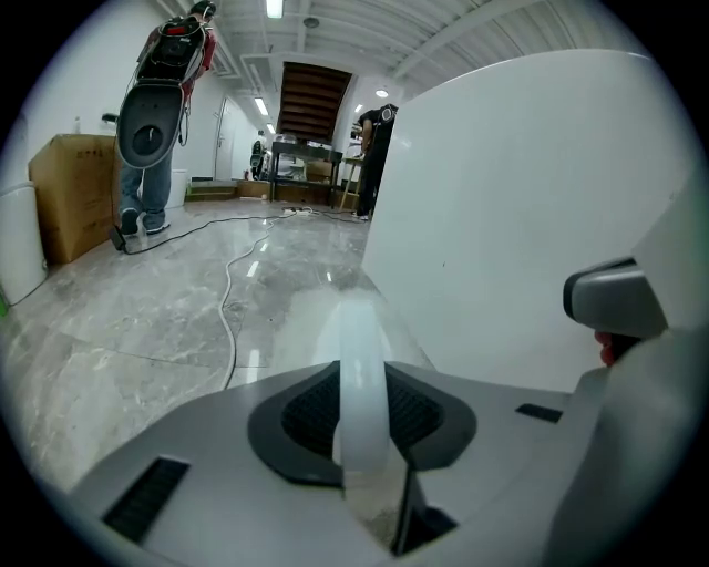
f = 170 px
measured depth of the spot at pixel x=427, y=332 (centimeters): 30.9
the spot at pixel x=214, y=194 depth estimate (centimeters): 180.8
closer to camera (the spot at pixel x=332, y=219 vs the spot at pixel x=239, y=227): spot at pixel x=239, y=227
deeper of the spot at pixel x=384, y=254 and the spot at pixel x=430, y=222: spot at pixel x=384, y=254
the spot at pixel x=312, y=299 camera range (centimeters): 39.7
